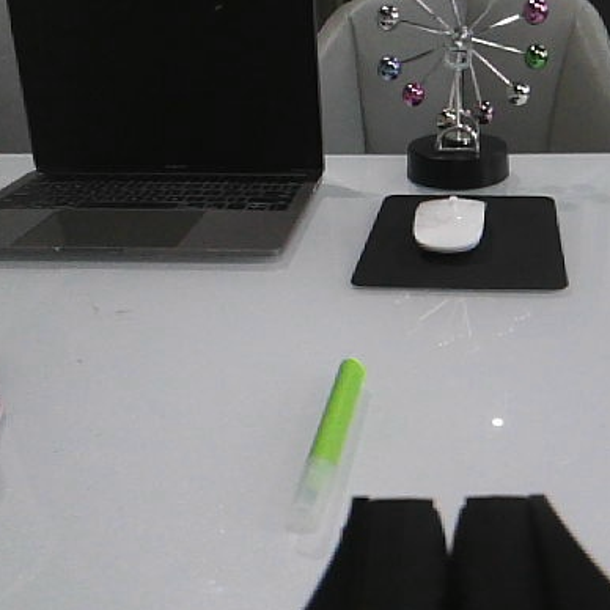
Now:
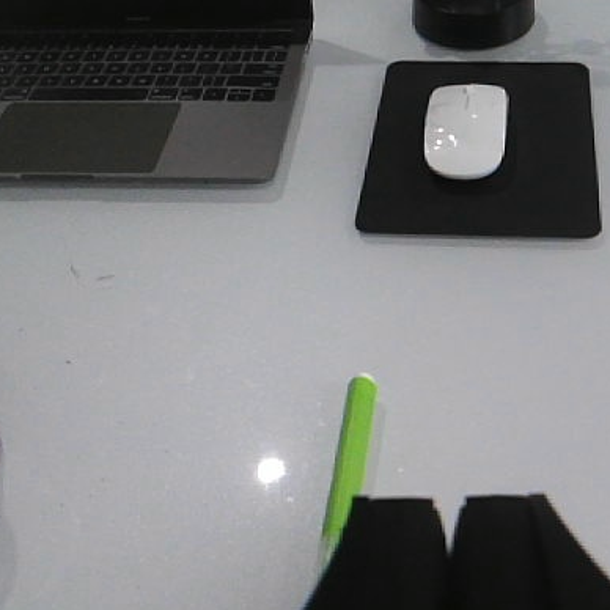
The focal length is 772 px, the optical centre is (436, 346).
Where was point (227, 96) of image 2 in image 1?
[246, 207]
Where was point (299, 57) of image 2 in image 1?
[310, 188]
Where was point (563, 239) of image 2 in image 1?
[534, 291]
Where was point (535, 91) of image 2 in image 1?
[508, 210]
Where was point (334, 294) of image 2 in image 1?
[327, 324]
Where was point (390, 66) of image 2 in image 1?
[387, 197]
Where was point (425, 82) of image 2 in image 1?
[415, 200]
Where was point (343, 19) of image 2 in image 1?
[349, 172]
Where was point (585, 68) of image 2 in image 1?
[551, 199]
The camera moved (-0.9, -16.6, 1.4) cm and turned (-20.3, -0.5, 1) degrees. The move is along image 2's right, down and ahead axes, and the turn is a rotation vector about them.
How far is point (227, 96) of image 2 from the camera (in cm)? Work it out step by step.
Match in image 1: (246, 207)
Lens distortion: small
Corrected for the turn = (246, 207) rotated by (20.3, 0.5, -1) degrees = (222, -104)
Parallax in y = -104 − 96 = -200 px
Pixels from centre = -104 − 346 = -450 px
Depth = (focal length × move down − pixels from centre × move ahead) / parallax = (772 × (-16.6) − (-450) × 1.4) / (-200) = (-12815.2 − (-630)) / (-200) = -12185.2 / (-200) = 60.9 cm
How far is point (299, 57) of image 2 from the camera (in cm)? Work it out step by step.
Match in image 1: (310, 188)
Lens distortion: small
Corrected for the turn = (310, 188) rotated by (20.3, 0.5, -1) degrees = (292, -131)
Parallax in y = -131 − 57 = -188 px
Pixels from centre = -131 − 346 = -477 px
Depth = (focal length × move down − pixels from centre × move ahead) / parallax = (772 × (-16.6) − (-477) × 1.4) / (-188) = (-12815.2 − (-667.8)) / (-188) = -12147.4 / (-188) = 64.6 cm
